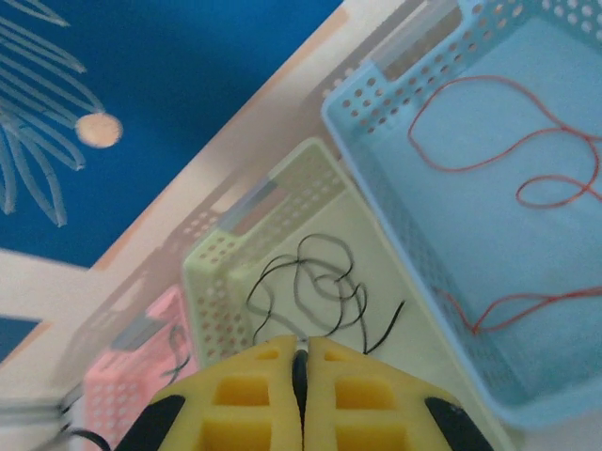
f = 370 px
Q1. Is it the surface at (84, 368) or the surface at (98, 110) that's farther from the camera?
A1. The surface at (84, 368)

Q2. Which sits closer to the camera, the surface at (49, 127) or the surface at (443, 285), in this frame?
A2. The surface at (443, 285)

Q3. Measured from the camera, is the surface at (60, 53) farther than the surface at (230, 374)?
A3. Yes

Q4. Compute the depth of the surface at (332, 233) in camera coordinates. No need to be exact.
A4. Around 39 cm

Q5. What's the spatial distance between the surface at (230, 374) and the surface at (60, 53)? No need to be exact.
A5. Around 31 cm

Q6. Distance between the surface at (49, 127) and the surface at (443, 285) please
No need to be exact.
A6. Around 35 cm

